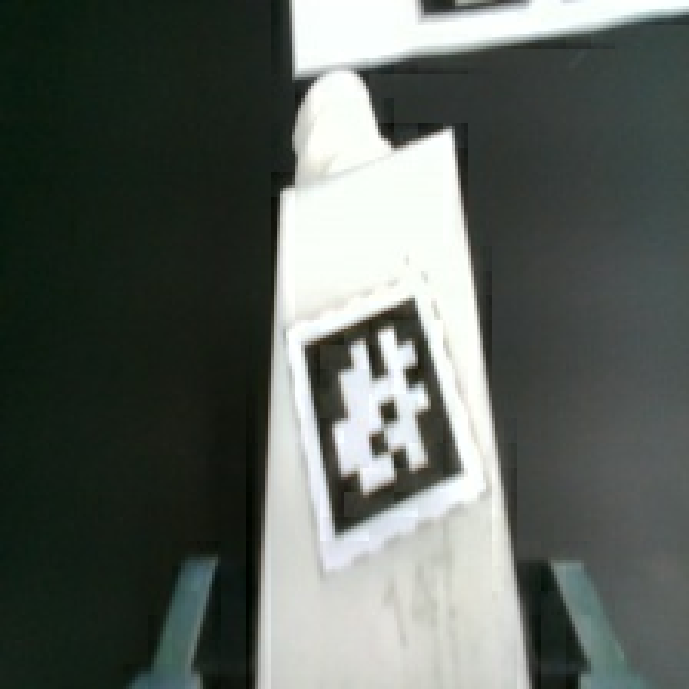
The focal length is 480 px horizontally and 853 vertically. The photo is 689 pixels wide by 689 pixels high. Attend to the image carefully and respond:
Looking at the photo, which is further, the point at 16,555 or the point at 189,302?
the point at 189,302

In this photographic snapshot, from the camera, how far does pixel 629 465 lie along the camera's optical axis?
5.29 inches

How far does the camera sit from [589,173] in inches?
6.70

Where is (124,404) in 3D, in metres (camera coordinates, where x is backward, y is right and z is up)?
(-0.145, -0.067, -0.011)

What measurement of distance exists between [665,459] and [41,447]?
0.579 ft

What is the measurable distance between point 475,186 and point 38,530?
14.6 centimetres

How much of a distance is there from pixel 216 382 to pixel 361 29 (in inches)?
4.17

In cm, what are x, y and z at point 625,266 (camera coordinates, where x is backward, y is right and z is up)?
(-15.7, 8.9, 1.3)

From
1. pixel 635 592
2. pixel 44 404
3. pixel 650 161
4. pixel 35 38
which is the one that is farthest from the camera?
pixel 35 38

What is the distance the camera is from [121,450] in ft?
0.459

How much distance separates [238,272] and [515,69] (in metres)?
0.115

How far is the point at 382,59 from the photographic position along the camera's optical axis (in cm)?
19.3

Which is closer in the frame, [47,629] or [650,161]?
[47,629]

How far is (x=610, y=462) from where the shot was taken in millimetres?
135

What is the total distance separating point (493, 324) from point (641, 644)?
6.1 cm

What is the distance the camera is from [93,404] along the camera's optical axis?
14.5 cm

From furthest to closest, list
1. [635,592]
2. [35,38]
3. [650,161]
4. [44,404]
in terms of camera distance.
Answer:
1. [35,38]
2. [650,161]
3. [44,404]
4. [635,592]

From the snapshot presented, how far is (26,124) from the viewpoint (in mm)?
186

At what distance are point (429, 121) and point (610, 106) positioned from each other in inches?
2.65

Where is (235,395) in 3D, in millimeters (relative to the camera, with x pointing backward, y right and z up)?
(-145, -34, -9)

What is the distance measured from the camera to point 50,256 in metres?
0.164

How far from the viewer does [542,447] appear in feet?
0.449

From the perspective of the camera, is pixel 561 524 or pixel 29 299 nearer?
pixel 561 524
